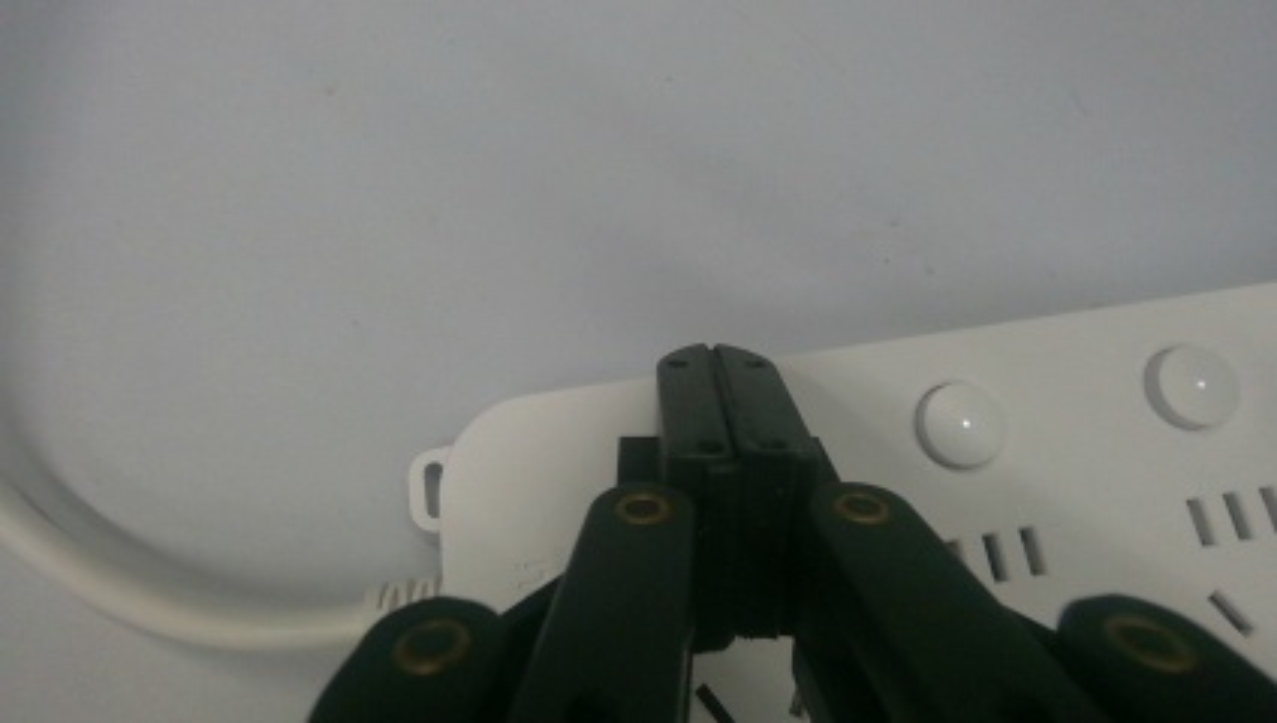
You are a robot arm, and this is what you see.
Query: Width across the round white switch button, please. (Unit: cm)
Result: roughly 1.5 centimeters
Query: depth of the round white switch button
(Unit: cm)
Result: roughly 11.7 centimeters
